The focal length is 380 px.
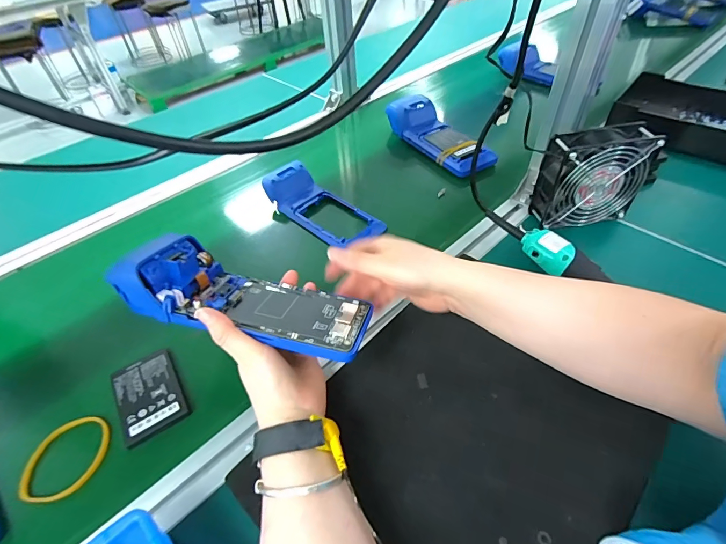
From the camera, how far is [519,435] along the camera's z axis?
32.7cm

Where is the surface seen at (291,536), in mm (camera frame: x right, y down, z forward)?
(-45, 167, 241)

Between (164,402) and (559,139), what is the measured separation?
516 mm

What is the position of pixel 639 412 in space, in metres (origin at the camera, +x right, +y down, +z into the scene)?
(0.230, 0.117, 0.318)

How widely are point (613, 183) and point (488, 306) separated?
0.276 meters

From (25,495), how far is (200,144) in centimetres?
36.0

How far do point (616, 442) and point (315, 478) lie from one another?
24.3cm

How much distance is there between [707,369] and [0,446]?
611mm

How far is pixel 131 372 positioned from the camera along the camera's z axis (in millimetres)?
398

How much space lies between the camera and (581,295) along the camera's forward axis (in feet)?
1.033

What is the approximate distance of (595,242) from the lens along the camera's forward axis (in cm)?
50.1

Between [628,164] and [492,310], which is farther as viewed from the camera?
[628,164]

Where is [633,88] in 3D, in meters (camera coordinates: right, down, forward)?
(0.493, -0.335, 0.697)

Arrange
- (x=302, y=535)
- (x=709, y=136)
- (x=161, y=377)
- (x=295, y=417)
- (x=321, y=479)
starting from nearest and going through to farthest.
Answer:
(x=302, y=535), (x=321, y=479), (x=295, y=417), (x=161, y=377), (x=709, y=136)

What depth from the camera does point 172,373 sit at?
1.303ft

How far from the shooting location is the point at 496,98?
2.854ft

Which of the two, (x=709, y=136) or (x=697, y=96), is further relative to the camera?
(x=697, y=96)

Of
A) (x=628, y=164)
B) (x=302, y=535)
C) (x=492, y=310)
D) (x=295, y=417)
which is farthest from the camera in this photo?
(x=628, y=164)

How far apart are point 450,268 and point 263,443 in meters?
0.204

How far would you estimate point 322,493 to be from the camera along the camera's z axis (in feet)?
0.857

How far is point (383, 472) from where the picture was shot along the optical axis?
316 millimetres

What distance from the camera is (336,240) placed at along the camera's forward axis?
0.519 meters
